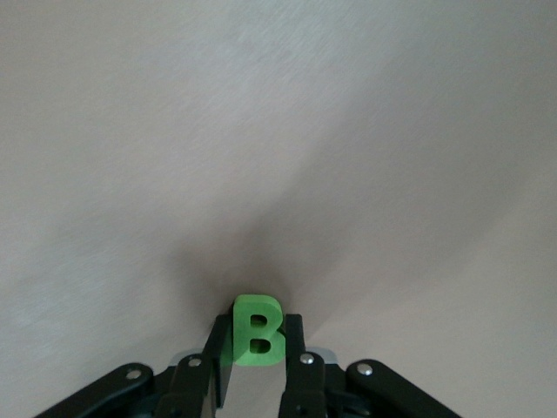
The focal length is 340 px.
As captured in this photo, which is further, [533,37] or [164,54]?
[533,37]

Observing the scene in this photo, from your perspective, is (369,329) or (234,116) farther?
(369,329)

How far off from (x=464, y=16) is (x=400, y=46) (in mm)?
34

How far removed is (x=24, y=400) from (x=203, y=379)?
10.7cm

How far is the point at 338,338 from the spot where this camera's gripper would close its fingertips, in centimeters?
4.1

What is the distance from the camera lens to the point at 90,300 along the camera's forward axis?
0.15m

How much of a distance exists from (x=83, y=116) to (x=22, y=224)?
0.05 m

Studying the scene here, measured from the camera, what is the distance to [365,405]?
10.1 cm

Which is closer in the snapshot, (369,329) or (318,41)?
(318,41)

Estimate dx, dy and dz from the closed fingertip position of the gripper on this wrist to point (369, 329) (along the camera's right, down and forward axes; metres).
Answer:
(0.056, 0.001, 0.008)

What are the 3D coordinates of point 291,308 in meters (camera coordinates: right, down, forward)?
(0.006, 0.048, 0.164)

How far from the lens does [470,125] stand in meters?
0.16

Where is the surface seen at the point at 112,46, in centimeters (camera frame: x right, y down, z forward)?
(-6.9, -6.7, 13.7)

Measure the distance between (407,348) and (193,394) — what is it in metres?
0.13

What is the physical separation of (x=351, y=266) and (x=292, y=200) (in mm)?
44

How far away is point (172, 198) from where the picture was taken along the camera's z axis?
0.15 meters

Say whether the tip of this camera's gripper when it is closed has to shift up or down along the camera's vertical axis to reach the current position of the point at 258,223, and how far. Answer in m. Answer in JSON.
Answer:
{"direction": "up", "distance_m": 0.054}

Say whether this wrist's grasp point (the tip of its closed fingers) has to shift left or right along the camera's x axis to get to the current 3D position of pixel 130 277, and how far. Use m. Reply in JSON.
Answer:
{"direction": "left", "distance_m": 0.057}

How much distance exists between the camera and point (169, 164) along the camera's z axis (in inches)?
5.76

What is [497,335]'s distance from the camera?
184 millimetres

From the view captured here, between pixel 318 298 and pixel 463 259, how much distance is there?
0.260ft

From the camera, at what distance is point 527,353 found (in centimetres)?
18.9

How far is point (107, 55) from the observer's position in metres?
0.14

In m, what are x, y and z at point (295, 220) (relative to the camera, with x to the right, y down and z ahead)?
(0.007, 0.005, 0.158)

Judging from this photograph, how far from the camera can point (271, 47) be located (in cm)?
14.6
